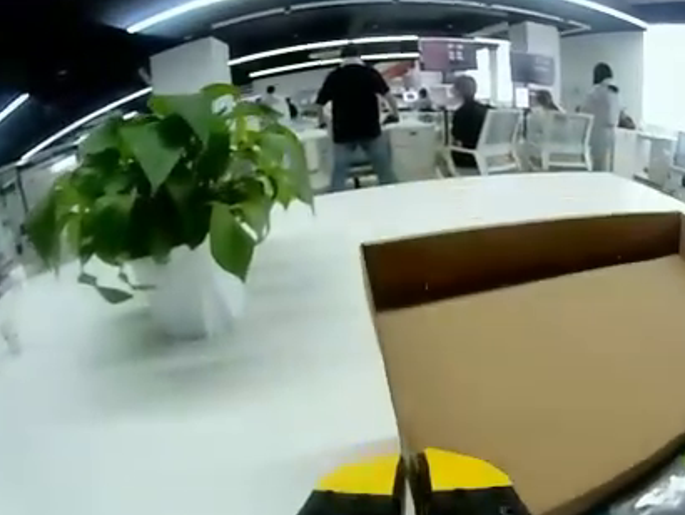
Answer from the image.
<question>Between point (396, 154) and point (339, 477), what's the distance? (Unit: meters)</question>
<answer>2.994 m</answer>
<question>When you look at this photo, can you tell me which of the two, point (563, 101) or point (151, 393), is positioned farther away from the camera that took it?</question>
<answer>point (563, 101)</answer>
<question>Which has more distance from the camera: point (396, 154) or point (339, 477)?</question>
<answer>point (396, 154)</answer>
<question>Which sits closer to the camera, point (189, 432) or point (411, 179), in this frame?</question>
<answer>point (189, 432)</answer>
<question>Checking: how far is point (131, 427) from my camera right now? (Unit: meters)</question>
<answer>0.298 m</answer>
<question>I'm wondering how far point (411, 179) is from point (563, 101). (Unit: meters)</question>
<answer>4.176 m</answer>
